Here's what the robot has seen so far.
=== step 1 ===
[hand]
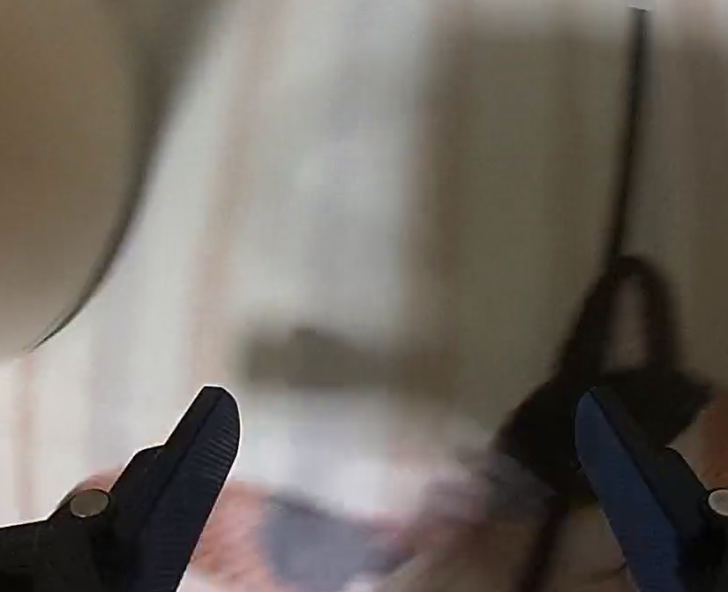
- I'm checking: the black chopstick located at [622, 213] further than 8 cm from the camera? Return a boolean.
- True
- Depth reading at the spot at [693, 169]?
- Approximately 13.4 cm.
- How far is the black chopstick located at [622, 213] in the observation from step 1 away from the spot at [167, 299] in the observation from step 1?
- Approximately 13.9 cm.
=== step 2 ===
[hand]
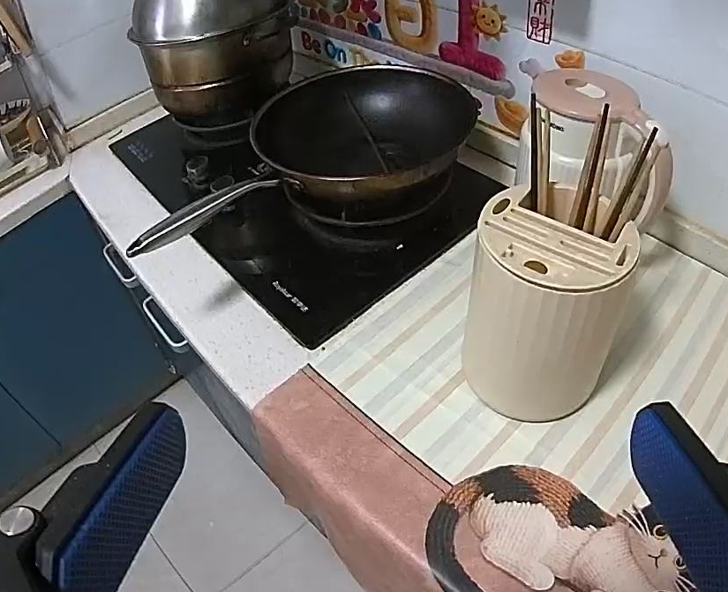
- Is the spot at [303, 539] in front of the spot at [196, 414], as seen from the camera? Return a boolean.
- True
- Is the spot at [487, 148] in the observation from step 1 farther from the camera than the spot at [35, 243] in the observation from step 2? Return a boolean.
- False
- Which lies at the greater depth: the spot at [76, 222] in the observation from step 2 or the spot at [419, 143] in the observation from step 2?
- The spot at [76, 222] in the observation from step 2.
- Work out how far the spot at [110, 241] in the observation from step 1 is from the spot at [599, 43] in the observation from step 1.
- Approximately 17.2 cm.
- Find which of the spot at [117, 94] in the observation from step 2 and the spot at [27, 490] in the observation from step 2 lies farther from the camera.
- The spot at [27, 490] in the observation from step 2.
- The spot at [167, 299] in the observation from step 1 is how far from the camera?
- Approximately 16.2 cm.
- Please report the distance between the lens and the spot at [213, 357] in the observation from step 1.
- Approximately 15.7 cm.
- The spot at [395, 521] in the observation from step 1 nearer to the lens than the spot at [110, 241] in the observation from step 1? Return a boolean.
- True
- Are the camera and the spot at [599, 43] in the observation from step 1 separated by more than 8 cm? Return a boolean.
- True
